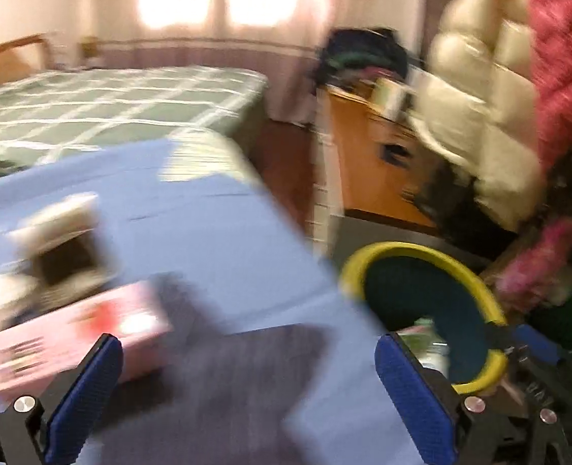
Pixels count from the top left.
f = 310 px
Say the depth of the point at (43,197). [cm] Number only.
30.3
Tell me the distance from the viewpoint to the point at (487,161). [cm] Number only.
38.6
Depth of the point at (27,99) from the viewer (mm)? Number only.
1386
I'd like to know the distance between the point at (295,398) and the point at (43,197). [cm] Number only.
36.6
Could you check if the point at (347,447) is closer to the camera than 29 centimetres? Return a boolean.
true
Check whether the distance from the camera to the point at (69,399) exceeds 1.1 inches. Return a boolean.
true
